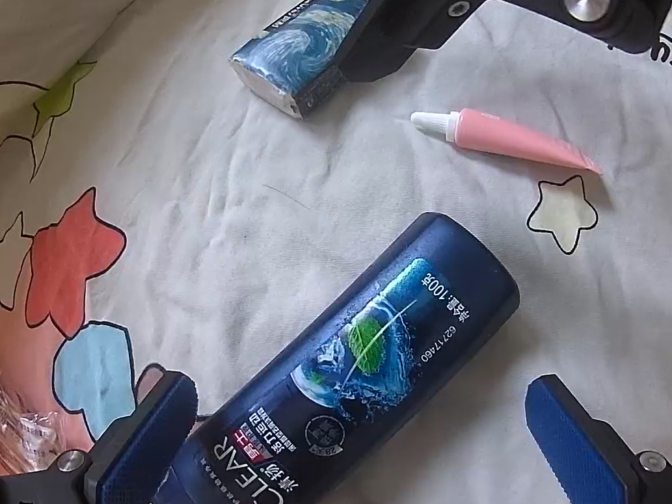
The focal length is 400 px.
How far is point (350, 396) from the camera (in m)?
0.10
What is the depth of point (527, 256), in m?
0.13
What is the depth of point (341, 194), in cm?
15.0
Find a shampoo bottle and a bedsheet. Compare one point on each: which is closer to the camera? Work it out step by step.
Shampoo bottle: at (421, 311), depth ≈ 10.3 cm
Bedsheet: at (77, 200), depth ≈ 17.7 cm
Depths: 10.3 < 17.7
Closer: shampoo bottle
